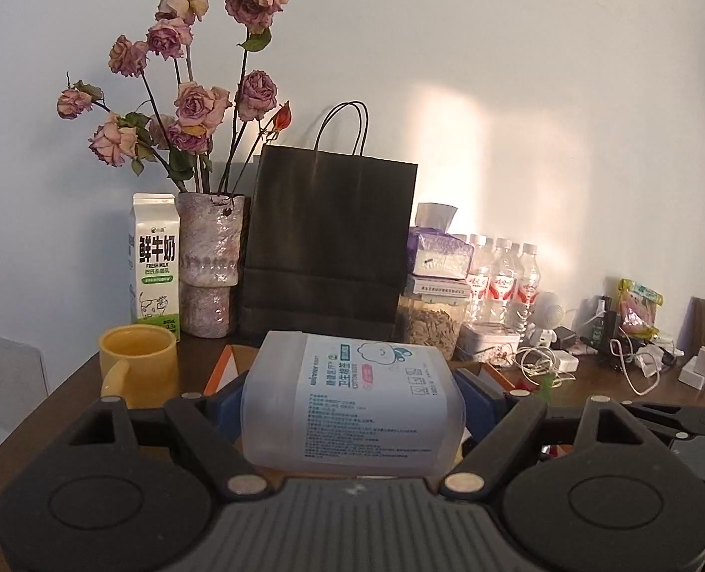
[request] In this image, is the dark wooden table located at <51, 410> over 8 inches away from the camera?
[reply] Yes.
[request] I want to know how far the black paper bag located at <330, 246> is from the camera. Answer in inches. A rough figure will do. Say it as you would aloud.
[reply] Twenty-three inches.
[request] nearer the camera? the yellow mug located at <138, 368> or the tissue pack located at <442, 254>
[reply] The yellow mug.
[request] Report the depth value at the spot at pixel <381, 334>. Answer in inches. A rough figure will do. Say it as you would aloud.
[reply] Twenty-four inches.
[request] Would you say the spot at pixel <293, 32> lies more than 9.9 inches from where the camera is?
[reply] Yes.
[request] I want to know how far the milk carton located at <156, 264> is from the camera. Answer in inches. A rough figure will do. Say it as you would aloud.
[reply] Twenty inches.
[request] Camera distance of the frosted plastic box located at <352, 403>? Answer in inches. A rough figure will do. Say it as you would aloud.
[reply] Five inches.
[request] Now find how far the spot at pixel <285, 189> is from the cardboard box located at <222, 368>. Answer in inches. A rough figure will do. Say it as you would aloud.
[reply] Twelve inches.
